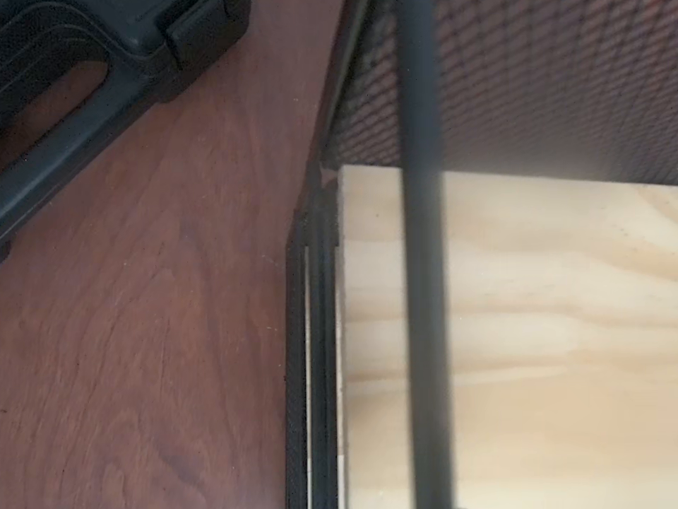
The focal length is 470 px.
In this image, which is closer: the spot at [479, 399] or the spot at [144, 224]? Reply in plain English.
It's the spot at [479, 399].

Depth reading at the spot at [102, 87], in inches? Reply in plain English.
Its depth is about 9.8 in.

What's the camera's distance to the spot at [9, 453], in inches? Reply in plain English.
Around 10.9 in.

how far the spot at [102, 87] from the spot at [266, 324]
I need it in inches. Reply in plain English.
Just about 5.4 in.

How far into the scene is the spot at [266, 324], counting from the camera, in inches? Reply in plain English.
11.5 in, roughly.

